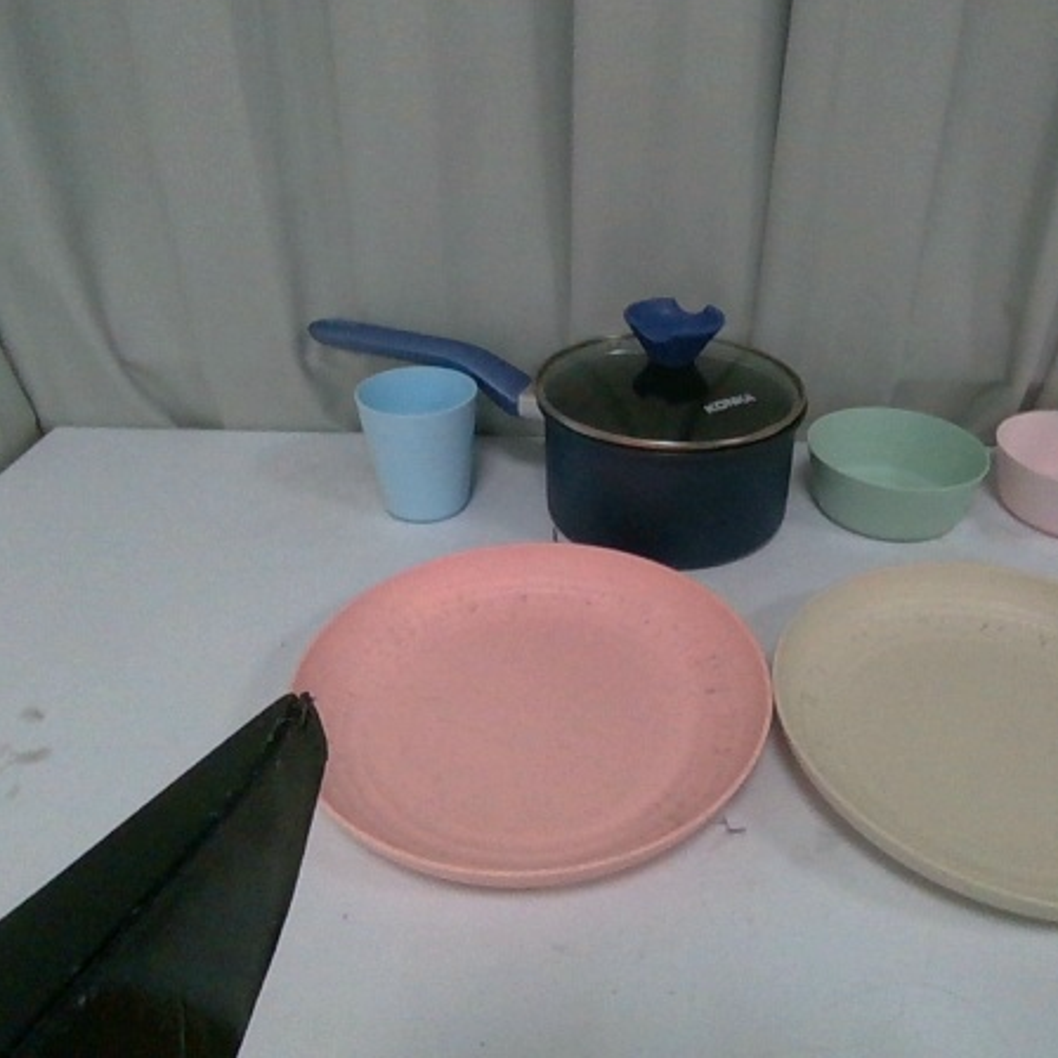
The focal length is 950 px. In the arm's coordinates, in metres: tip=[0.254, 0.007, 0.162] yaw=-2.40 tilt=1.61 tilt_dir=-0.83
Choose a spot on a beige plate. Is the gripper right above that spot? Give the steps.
Beige plate: at (1016, 730)
Spot straight below the gripper: below the picture
Offset right in the picture: about 0.199 m
Offset up in the picture: about 0.267 m
Picture right, in the arm's axes = (cos(yaw), sin(yaw)) = (cos(-2.40), sin(-2.40)) = (-0.737, -0.675)
Picture up, in the arm's axes = (-sin(yaw), cos(yaw)) = (0.675, -0.737)
Move = offset right * picture right + offset up * picture up = 0.199 * (-0.737, -0.675) + 0.267 * (0.675, -0.737) = (0.034, -0.331) m
New position = tip + move = (0.254, 0.007) + (0.034, -0.331) = (0.288, -0.324) m
Length of the move = sqrt(0.034^2 + (-0.331)^2) = 0.333 m
Lined up (within 0.02 m)? 0.333 >= 0.02, so no
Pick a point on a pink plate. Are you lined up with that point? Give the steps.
Pink plate: at (534, 707)
Spot straight below the gripper: below the picture
Offset right in the picture: about -0.033 m
Offset up in the picture: about 0.282 m
Picture right, in the arm's axes = (cos(yaw), sin(yaw)) = (cos(-2.40), sin(-2.40)) = (-0.737, -0.675)
Picture up, in the arm's axes = (-sin(yaw), cos(yaw)) = (0.675, -0.737)
Move = offset right * picture right + offset up * picture up = -0.033 * (-0.737, -0.675) + 0.282 * (0.675, -0.737) = (0.215, -0.186) m
New position = tip + move = (0.254, 0.007) + (0.215, -0.186) = (0.469, -0.179) m
Length of the move = sqrt(0.215^2 + (-0.186)^2) = 0.284 m
Lined up (within 0.02 m)? 0.284 >= 0.02, so no
